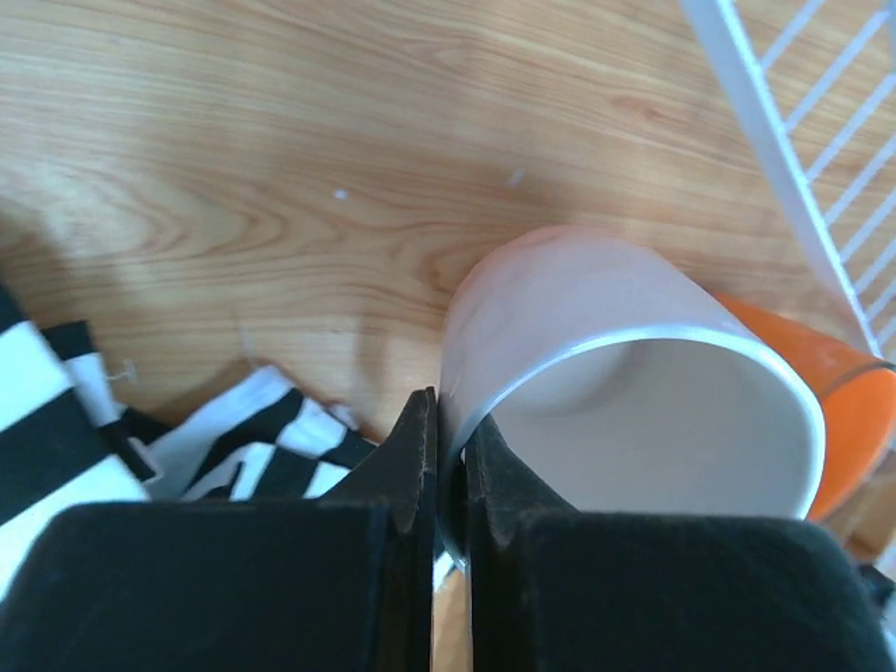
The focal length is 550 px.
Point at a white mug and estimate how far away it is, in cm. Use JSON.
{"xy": [613, 374], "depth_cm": 18.2}
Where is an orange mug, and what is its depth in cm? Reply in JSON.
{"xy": [847, 402], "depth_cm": 24.4}
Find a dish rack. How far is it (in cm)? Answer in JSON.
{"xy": [742, 70], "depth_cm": 15.1}
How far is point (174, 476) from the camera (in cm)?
18.0
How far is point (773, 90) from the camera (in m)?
0.232
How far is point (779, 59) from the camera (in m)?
0.226
